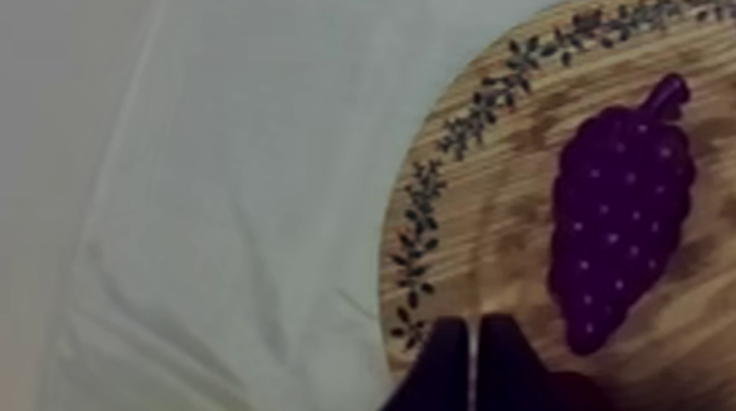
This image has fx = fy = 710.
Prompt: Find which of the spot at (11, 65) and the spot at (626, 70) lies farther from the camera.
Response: The spot at (11, 65) is farther.

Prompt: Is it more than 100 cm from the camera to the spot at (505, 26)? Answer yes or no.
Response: no

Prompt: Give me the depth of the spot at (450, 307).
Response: 38.6 cm or so.

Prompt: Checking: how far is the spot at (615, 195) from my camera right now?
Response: Its depth is about 30.9 cm.

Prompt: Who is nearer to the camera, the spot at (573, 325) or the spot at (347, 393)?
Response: The spot at (573, 325) is the nearer one.

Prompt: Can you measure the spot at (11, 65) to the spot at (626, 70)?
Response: I'd say 38.9 cm.

